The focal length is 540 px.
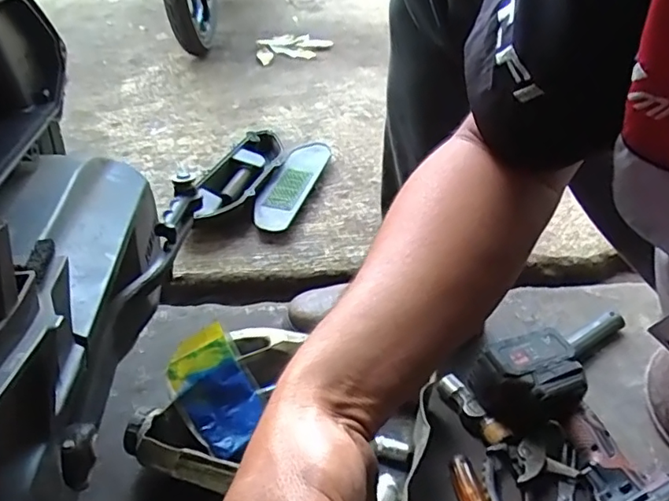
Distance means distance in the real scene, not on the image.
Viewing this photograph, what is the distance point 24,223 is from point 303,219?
76.6 cm

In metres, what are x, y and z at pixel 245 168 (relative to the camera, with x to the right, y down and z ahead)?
(-0.186, -0.172, 1.136)

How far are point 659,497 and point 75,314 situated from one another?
0.569 m

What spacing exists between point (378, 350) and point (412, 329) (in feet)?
0.083

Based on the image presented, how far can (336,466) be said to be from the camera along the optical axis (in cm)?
23.9

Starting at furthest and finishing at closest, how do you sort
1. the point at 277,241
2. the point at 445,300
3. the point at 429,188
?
the point at 277,241 > the point at 429,188 > the point at 445,300

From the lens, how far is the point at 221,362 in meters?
0.645

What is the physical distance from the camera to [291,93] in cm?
153.0

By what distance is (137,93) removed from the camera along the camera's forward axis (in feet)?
5.157

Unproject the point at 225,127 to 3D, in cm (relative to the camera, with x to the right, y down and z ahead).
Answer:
(-27.4, -31.0, 135.3)

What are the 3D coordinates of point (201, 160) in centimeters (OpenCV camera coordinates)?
(-31.7, -21.3, 127.6)

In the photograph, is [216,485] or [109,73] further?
[109,73]

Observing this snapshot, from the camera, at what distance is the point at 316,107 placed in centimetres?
147.3

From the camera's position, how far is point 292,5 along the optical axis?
7.035ft

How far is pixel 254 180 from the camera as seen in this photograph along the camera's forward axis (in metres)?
1.077

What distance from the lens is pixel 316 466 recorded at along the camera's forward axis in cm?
23.5

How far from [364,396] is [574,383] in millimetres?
425

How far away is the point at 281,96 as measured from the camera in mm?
1514

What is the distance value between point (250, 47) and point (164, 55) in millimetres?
333

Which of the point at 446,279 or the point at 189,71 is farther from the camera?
the point at 189,71

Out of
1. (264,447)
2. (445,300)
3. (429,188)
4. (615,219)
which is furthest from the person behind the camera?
(615,219)

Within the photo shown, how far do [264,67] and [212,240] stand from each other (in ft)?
2.916

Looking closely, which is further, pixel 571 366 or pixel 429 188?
pixel 571 366
